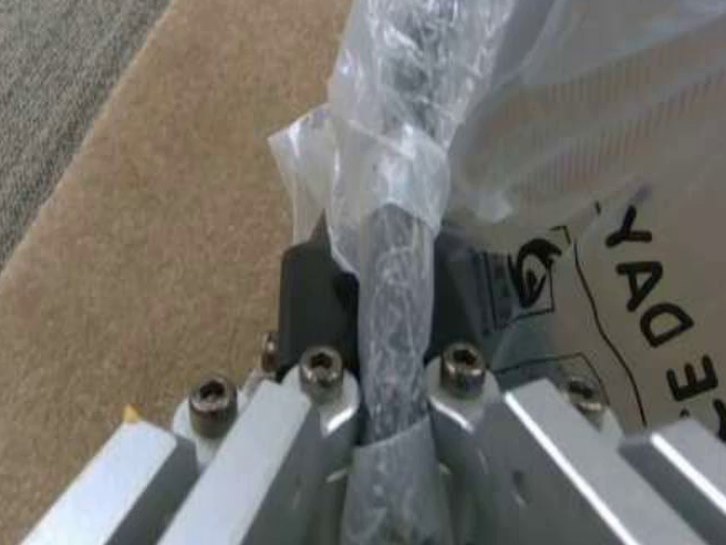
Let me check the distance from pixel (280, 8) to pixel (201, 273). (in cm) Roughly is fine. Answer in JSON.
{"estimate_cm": 21}

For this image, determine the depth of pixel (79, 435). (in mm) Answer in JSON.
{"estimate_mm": 338}

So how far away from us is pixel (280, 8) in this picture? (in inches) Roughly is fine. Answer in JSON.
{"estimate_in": 19}

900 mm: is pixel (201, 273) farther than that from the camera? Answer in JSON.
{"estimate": false}

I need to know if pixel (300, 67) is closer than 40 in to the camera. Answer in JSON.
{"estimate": true}

